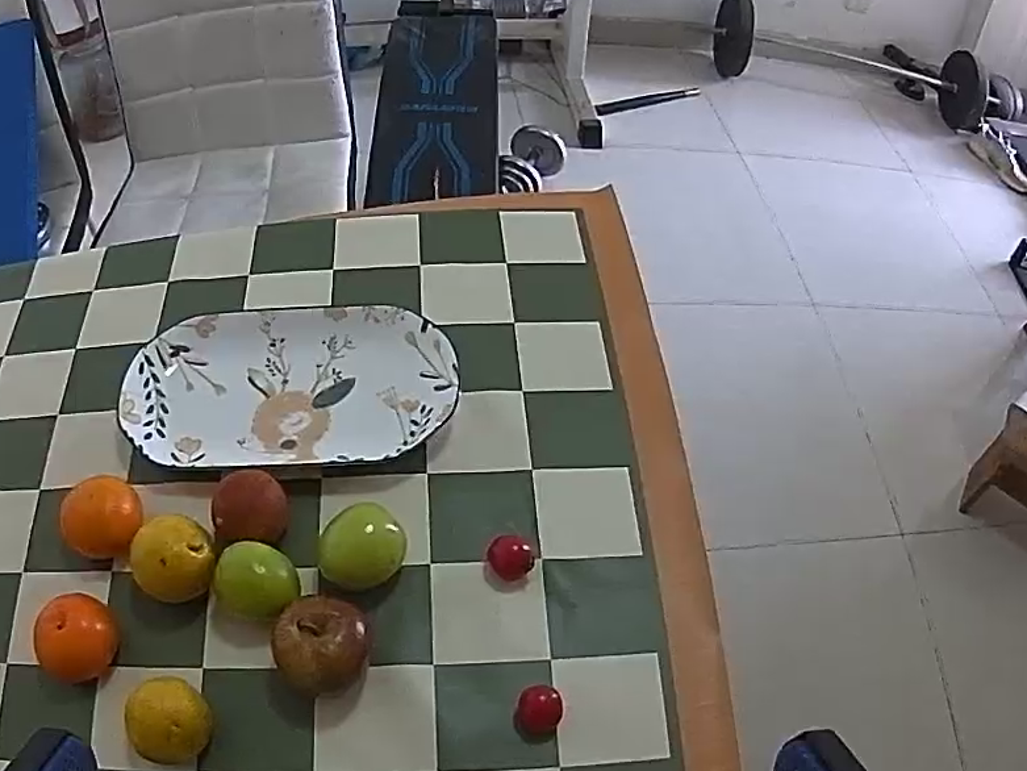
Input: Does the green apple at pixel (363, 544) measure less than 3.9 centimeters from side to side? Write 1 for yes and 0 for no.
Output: 0
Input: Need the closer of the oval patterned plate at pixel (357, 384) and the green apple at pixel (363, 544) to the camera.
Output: The green apple.
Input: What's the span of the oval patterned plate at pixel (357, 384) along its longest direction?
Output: Around 27.4 centimeters.
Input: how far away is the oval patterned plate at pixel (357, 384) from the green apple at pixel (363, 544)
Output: Around 16.2 centimeters.
